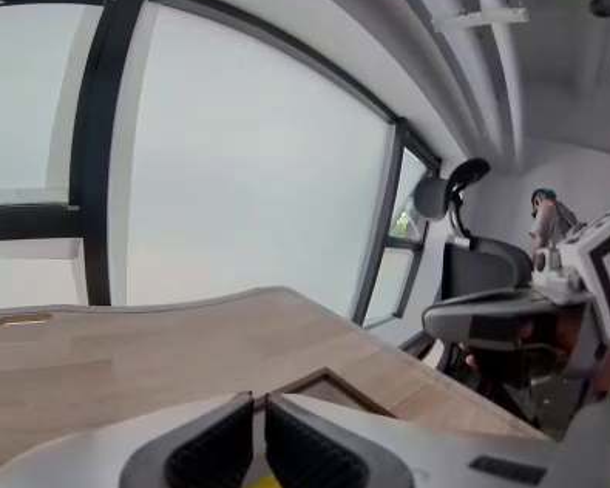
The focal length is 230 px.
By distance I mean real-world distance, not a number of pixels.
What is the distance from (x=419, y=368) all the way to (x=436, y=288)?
6.870 feet

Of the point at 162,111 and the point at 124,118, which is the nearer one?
the point at 124,118

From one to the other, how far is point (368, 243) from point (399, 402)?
150.1 centimetres

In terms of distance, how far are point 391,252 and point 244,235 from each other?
139.3 cm

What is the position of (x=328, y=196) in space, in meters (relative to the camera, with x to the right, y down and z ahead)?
(0.134, -0.269, 1.353)

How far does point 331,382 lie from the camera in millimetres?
203

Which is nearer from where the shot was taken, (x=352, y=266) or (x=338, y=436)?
(x=338, y=436)

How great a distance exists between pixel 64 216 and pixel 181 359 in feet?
2.00

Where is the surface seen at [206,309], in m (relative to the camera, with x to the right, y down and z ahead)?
(-0.219, 0.145, 0.472)

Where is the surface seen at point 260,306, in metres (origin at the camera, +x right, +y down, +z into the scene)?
(-0.108, 0.153, 0.547)

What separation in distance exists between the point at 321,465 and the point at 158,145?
3.063ft

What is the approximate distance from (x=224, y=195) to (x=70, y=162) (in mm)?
572

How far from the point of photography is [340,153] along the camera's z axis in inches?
53.06

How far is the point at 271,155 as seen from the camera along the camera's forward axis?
40.87 inches

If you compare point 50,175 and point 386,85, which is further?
point 386,85

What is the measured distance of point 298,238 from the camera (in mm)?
1265

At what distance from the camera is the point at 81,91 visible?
1.427ft

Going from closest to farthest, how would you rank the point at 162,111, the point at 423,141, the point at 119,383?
1. the point at 119,383
2. the point at 162,111
3. the point at 423,141

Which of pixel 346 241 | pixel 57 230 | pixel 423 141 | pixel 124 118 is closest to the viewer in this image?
pixel 57 230

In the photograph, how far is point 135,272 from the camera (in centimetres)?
72.2

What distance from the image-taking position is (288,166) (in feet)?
3.66

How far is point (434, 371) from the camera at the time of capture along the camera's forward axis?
15.87 inches

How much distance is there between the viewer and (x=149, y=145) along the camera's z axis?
68.3 centimetres
